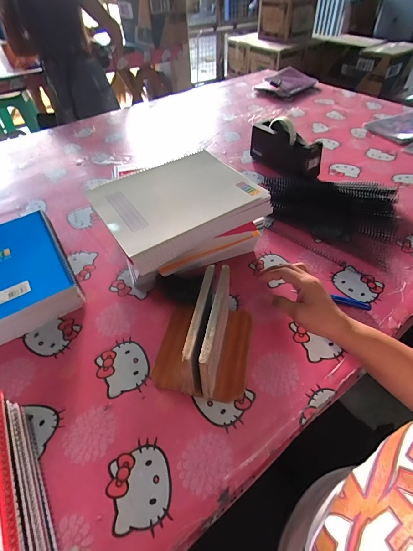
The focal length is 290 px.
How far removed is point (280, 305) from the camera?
16.06 inches

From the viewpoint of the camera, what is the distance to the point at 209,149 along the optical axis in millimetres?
913

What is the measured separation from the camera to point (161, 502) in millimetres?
333

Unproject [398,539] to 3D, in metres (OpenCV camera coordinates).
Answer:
(0.121, 0.166, 0.183)

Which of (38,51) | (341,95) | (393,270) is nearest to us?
(393,270)

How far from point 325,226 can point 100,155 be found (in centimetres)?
69.2

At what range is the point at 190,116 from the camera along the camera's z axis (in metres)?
1.25

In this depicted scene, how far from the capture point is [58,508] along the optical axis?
12.96 inches

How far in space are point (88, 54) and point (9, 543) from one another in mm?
1844

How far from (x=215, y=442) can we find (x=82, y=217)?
0.55m

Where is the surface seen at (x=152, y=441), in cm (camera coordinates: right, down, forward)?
(-6.9, 21.3, 37.4)

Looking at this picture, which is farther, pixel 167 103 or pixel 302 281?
pixel 167 103

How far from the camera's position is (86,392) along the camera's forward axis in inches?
16.40

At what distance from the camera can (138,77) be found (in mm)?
2006

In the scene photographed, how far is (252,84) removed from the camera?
1.28 metres

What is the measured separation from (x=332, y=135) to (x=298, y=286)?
0.80m

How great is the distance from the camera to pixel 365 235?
61.0 centimetres

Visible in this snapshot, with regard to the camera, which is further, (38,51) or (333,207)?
(38,51)

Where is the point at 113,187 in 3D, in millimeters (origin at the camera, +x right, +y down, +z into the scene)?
(-157, -148, 491)

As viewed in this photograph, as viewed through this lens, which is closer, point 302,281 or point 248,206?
point 302,281

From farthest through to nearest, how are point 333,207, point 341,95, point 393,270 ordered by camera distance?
point 341,95 > point 333,207 > point 393,270

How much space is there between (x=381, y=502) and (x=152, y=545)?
241mm

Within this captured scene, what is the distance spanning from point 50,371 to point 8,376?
6.2cm
